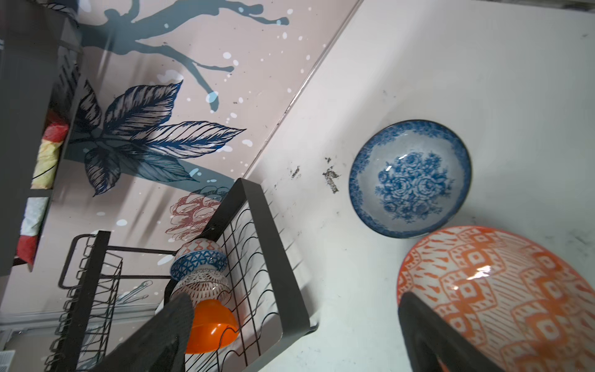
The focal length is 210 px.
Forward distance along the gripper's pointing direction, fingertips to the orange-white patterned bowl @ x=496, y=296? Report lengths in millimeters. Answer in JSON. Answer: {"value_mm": 57}
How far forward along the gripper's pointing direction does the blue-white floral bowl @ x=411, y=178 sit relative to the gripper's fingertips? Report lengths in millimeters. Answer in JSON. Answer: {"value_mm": 166}
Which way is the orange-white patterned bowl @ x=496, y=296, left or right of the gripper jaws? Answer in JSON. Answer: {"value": "right"}
